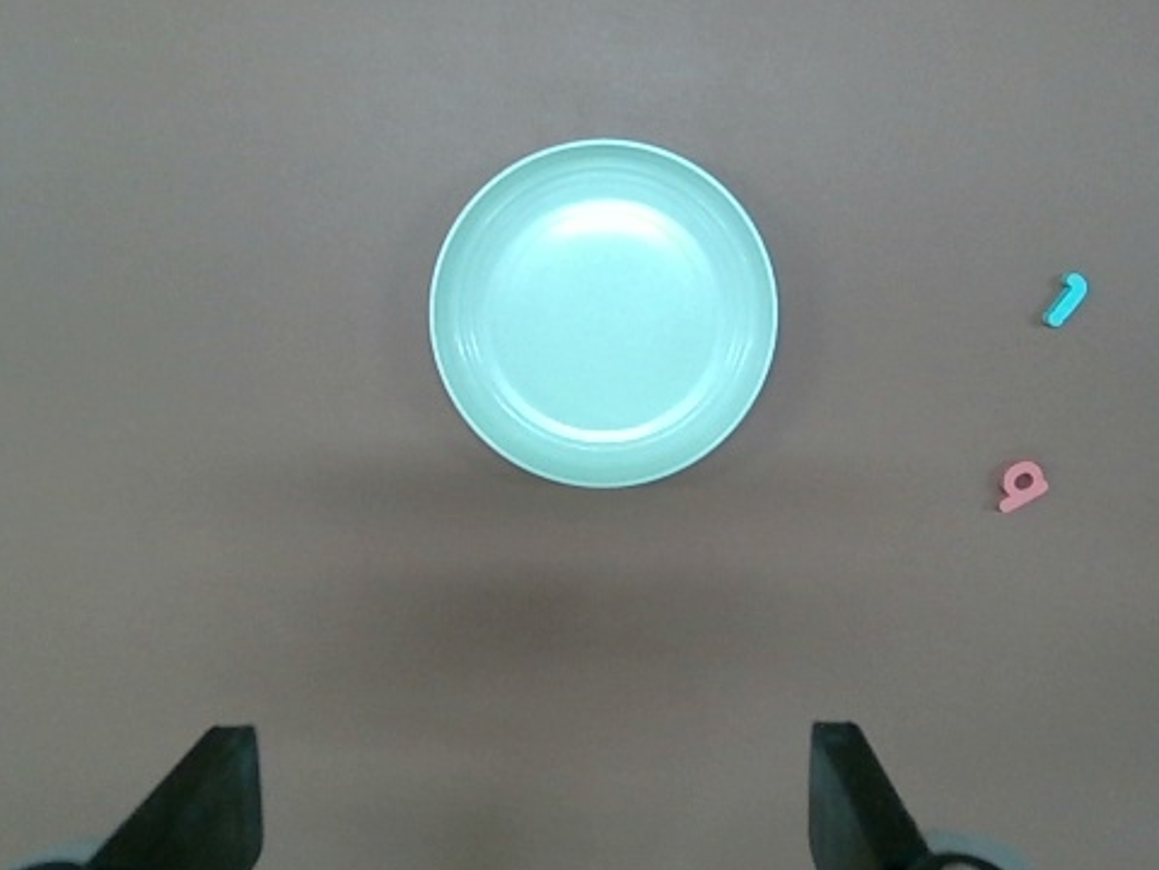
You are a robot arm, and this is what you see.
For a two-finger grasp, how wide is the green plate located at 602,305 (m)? Approximately 0.197 m.
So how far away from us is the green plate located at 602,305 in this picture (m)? Maybe 0.551 m.
